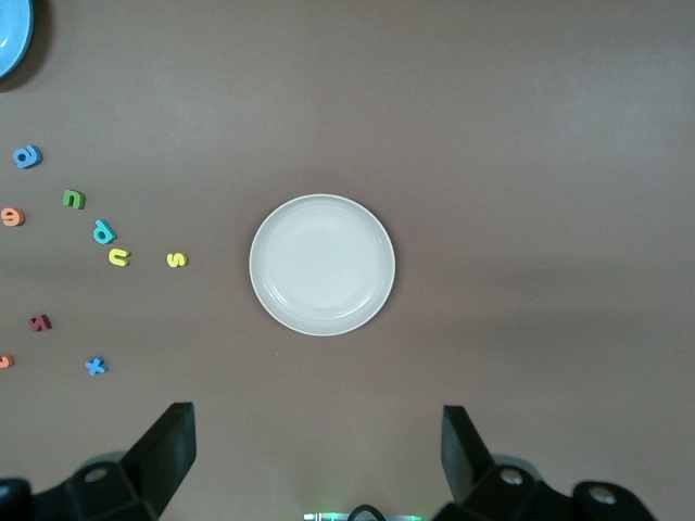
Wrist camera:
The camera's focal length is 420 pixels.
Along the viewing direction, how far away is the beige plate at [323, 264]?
593 millimetres
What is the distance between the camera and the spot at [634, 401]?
632 millimetres
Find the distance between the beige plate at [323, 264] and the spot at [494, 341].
276 millimetres
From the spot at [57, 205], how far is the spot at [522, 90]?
658 millimetres
